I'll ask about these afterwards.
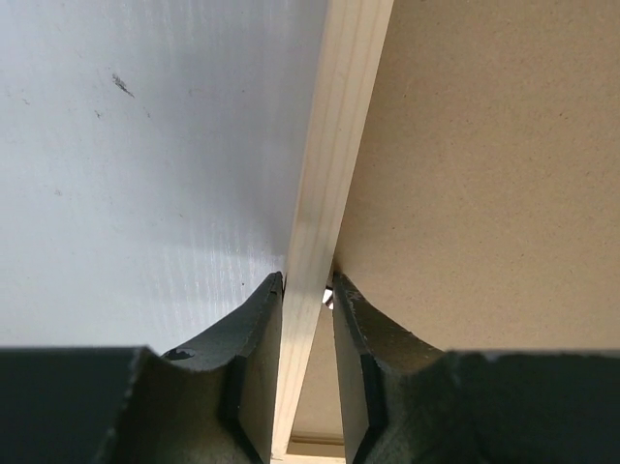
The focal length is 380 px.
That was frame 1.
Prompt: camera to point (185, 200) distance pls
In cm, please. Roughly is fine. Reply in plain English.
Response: The scene depth at point (185, 200) is 14 centimeters.

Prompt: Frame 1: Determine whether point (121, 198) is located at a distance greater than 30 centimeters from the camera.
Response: No

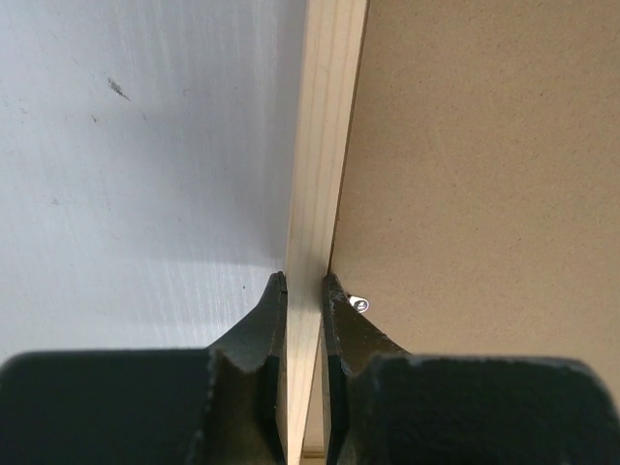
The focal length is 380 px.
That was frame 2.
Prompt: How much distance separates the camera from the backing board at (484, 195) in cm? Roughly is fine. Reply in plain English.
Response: The backing board at (484, 195) sits 14 centimeters from the camera.

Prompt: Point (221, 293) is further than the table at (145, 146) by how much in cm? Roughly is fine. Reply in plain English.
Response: The additional distance from the camera to point (221, 293), beyond the table at (145, 146), is 3 centimeters.

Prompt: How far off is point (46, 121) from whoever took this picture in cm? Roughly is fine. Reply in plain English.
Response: As far as I can tell, point (46, 121) is 12 centimeters from the camera.

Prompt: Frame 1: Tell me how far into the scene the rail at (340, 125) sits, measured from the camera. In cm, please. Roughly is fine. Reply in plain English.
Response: The camera is separated from the rail at (340, 125) by 10 centimeters.

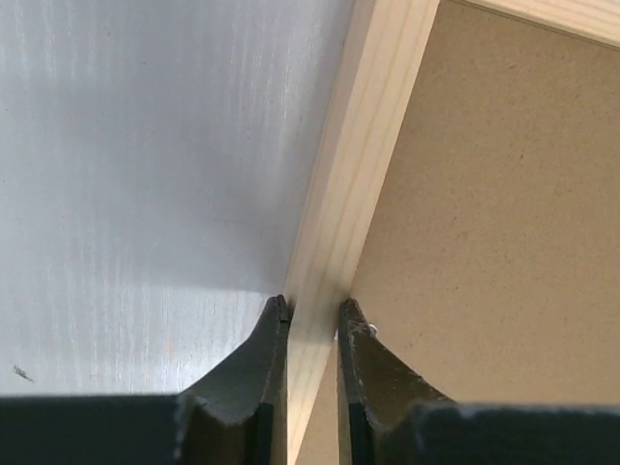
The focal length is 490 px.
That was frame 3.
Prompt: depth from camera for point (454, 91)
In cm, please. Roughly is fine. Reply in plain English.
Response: The z-distance from the camera to point (454, 91) is 13 centimeters.

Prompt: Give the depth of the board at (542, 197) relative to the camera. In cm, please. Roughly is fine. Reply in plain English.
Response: The range from the camera to the board at (542, 197) is 15 centimeters.

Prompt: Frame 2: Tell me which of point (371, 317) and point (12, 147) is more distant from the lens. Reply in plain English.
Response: Looking at point (371, 317) and point (12, 147), the one further back is point (371, 317).

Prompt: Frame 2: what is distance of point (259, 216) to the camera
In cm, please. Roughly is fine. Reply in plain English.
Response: The camera sees point (259, 216) at a depth of 14 centimeters.

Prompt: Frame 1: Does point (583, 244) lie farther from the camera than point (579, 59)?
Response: Yes

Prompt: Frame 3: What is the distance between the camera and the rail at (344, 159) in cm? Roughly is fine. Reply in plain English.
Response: As far as I can tell, the rail at (344, 159) is 13 centimeters from the camera.

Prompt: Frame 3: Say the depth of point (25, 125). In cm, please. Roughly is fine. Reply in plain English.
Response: The z-distance from the camera to point (25, 125) is 12 centimeters.

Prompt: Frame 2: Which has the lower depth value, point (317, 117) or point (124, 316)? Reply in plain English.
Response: Looking at point (317, 117) and point (124, 316), the camera sits closer to point (317, 117).

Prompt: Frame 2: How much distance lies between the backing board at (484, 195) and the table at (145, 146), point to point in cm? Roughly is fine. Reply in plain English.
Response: The 3D distance between the backing board at (484, 195) and the table at (145, 146) comes to 12 centimeters.

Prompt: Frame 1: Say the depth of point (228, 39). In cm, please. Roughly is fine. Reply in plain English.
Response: The z-distance from the camera to point (228, 39) is 11 centimeters.

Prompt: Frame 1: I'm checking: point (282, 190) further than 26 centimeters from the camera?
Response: No

